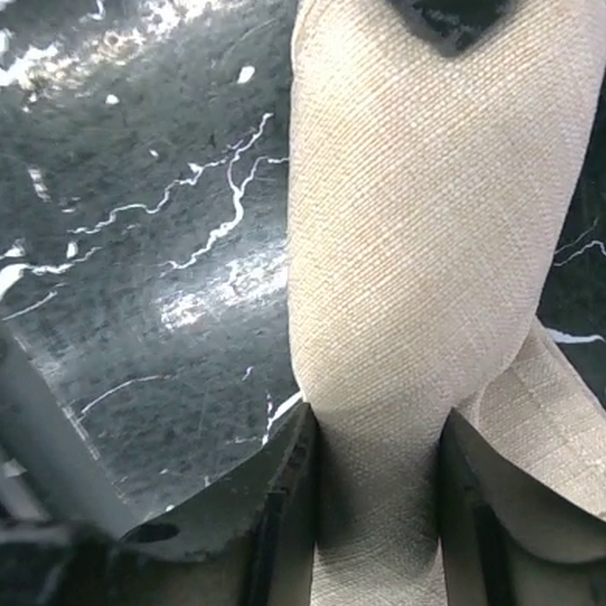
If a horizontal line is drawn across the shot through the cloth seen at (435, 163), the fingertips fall below it.
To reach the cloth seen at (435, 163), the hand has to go right.
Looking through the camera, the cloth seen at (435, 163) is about 10.2cm away.
